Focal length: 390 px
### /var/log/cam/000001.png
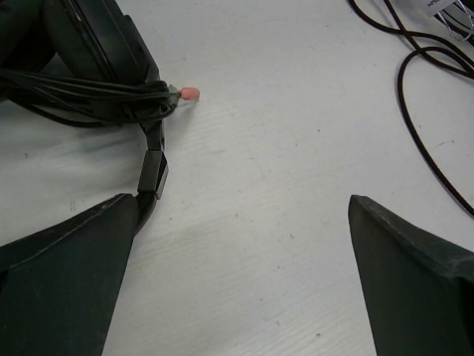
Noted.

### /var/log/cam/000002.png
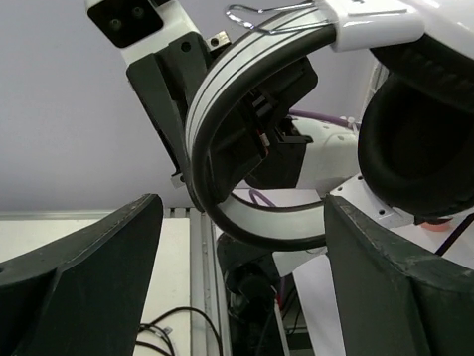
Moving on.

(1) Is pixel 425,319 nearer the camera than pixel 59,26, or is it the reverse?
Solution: Pixel 425,319
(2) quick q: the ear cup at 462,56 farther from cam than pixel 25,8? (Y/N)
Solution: N
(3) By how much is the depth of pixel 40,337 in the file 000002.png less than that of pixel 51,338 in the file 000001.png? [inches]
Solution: 0.9 inches
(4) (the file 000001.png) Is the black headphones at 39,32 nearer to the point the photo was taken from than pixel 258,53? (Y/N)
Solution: Y
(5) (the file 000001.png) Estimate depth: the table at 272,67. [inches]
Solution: 12.7 inches
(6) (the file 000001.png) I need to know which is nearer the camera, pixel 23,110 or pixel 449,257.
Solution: Pixel 449,257
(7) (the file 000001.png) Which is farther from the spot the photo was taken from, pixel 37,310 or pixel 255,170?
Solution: Pixel 255,170
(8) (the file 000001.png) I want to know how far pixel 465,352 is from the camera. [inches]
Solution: 2.6 inches
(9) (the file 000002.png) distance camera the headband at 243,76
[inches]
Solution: 6.4 inches
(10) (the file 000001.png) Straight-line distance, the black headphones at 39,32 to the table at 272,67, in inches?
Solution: 6.9 inches
